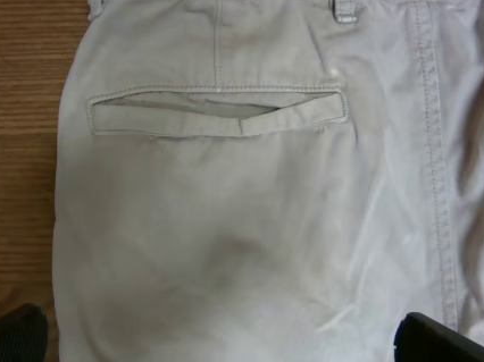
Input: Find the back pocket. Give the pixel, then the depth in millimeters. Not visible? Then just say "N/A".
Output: x=217, y=109, 225 millimeters
